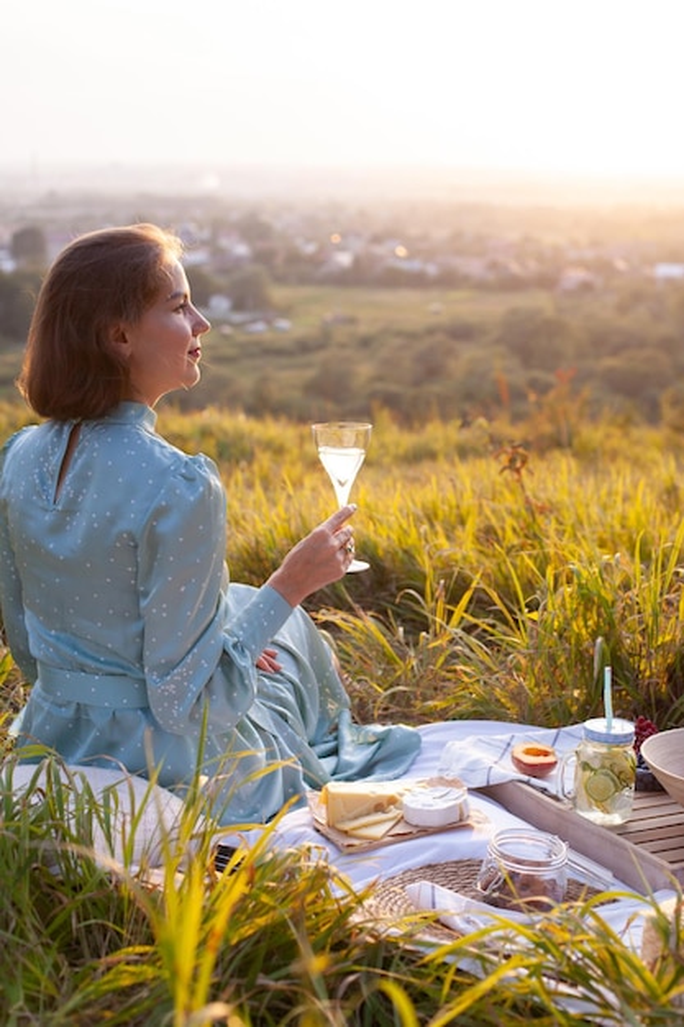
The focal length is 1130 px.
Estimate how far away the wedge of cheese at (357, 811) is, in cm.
236.7
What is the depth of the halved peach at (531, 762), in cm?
257.2
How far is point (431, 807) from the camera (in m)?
2.359
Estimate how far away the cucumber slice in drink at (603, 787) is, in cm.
225.0
